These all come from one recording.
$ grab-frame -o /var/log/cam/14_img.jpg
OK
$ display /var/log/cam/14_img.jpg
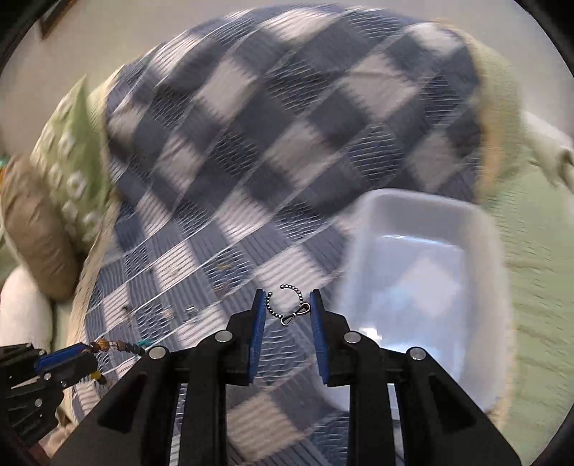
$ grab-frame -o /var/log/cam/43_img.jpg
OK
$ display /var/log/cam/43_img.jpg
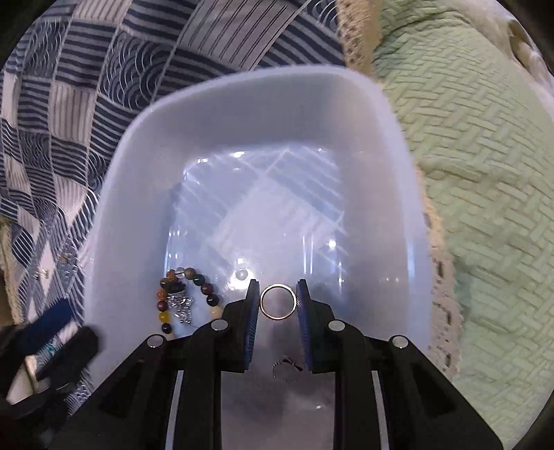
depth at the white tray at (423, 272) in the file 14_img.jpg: 270 mm
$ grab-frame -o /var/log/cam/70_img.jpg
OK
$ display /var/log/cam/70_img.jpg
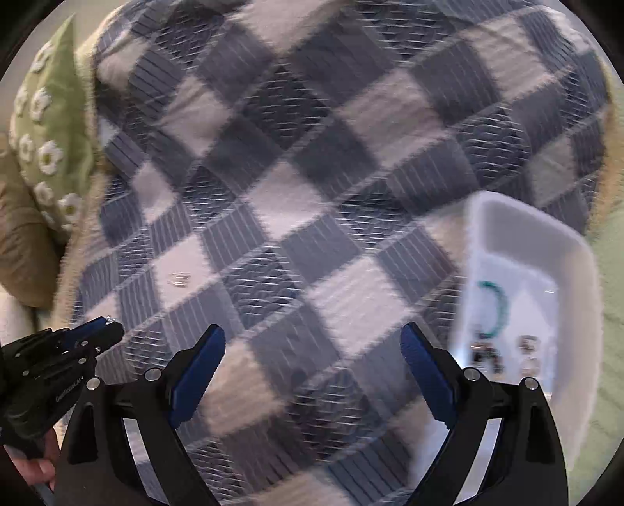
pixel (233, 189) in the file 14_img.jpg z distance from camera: 365 mm
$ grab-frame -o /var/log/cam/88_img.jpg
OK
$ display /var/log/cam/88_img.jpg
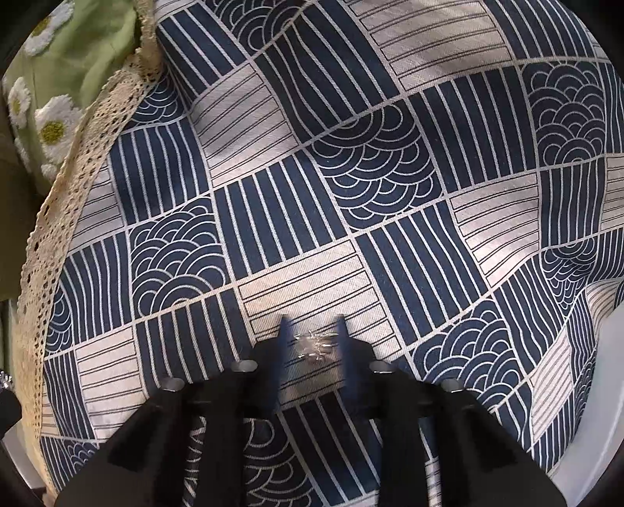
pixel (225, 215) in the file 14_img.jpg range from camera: 403 mm
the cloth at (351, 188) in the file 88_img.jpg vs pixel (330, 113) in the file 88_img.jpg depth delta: 23 mm
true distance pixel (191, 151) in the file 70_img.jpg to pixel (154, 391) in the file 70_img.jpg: 260 mm
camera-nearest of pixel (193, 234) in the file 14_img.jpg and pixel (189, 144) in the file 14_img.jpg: pixel (189, 144) in the file 14_img.jpg
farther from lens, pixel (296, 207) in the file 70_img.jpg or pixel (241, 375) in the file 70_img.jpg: pixel (296, 207) in the file 70_img.jpg
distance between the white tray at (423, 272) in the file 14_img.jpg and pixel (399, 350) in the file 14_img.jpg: 118 mm
